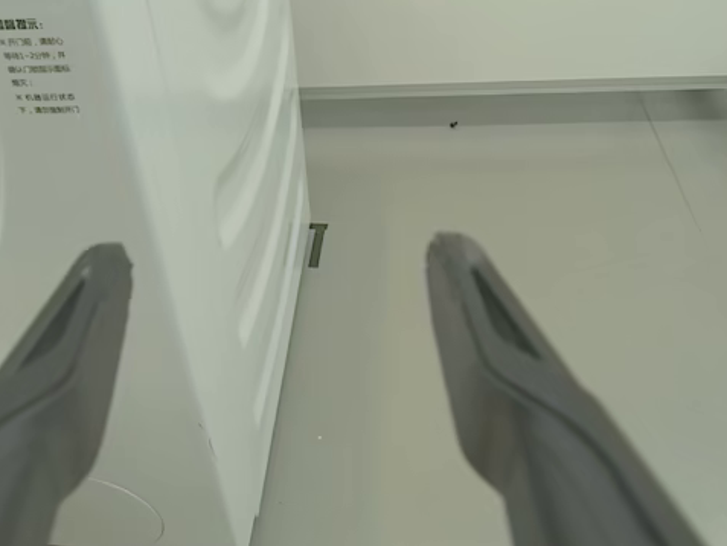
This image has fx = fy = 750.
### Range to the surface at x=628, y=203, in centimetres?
93.3

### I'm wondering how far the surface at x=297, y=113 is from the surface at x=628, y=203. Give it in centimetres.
42.4

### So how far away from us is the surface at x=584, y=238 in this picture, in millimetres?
889

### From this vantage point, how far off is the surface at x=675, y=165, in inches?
38.8

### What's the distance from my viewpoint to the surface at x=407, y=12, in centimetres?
93.8

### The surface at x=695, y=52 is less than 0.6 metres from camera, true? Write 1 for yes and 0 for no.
0

